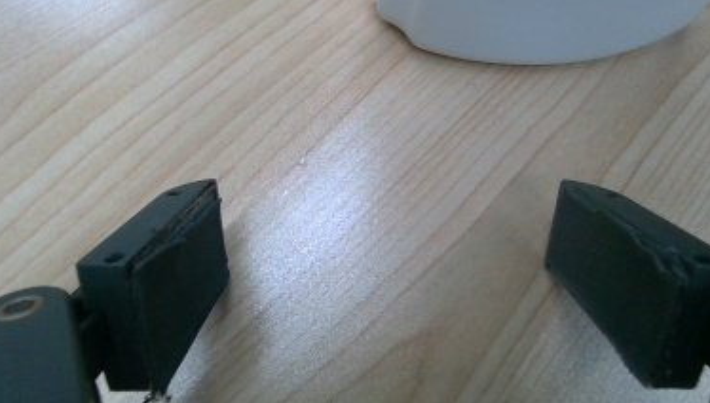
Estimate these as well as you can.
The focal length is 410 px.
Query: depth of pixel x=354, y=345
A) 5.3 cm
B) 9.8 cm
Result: B
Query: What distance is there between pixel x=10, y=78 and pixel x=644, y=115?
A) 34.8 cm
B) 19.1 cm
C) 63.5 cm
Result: B
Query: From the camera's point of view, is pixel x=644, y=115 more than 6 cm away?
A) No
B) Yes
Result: B
